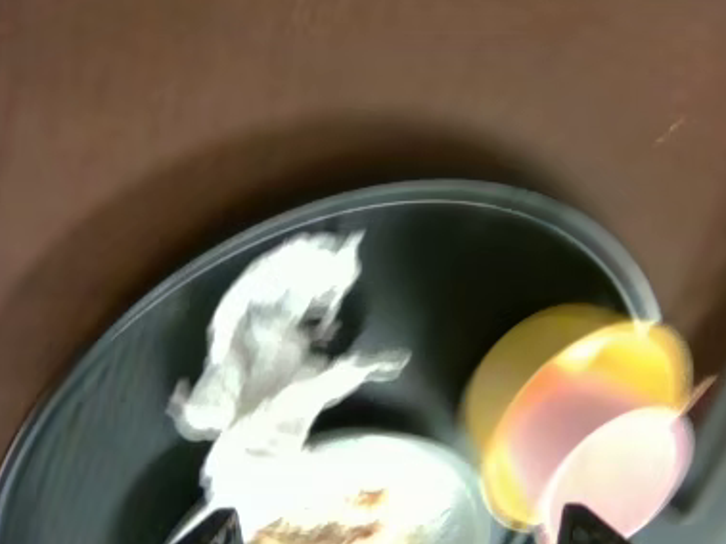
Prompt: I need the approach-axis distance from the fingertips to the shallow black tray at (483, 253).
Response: 20.5 cm

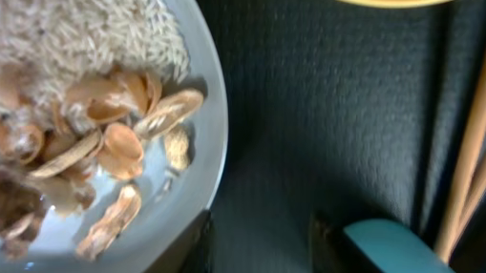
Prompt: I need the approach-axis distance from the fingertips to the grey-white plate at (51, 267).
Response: 3.1 cm

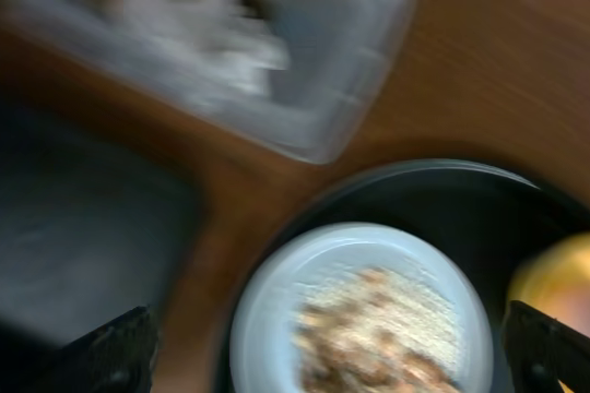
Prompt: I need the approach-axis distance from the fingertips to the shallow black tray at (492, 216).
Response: 19.2 cm

